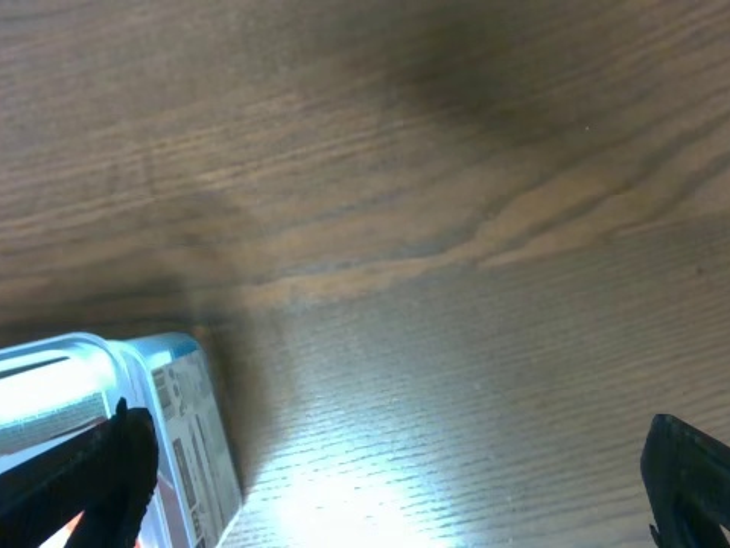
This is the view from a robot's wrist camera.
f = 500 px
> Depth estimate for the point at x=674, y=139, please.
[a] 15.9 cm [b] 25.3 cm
b
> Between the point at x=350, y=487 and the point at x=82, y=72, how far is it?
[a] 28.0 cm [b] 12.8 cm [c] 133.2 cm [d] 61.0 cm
a
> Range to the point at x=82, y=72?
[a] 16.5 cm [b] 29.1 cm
b
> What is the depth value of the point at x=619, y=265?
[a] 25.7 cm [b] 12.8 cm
a
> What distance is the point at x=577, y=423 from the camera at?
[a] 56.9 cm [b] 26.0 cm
b
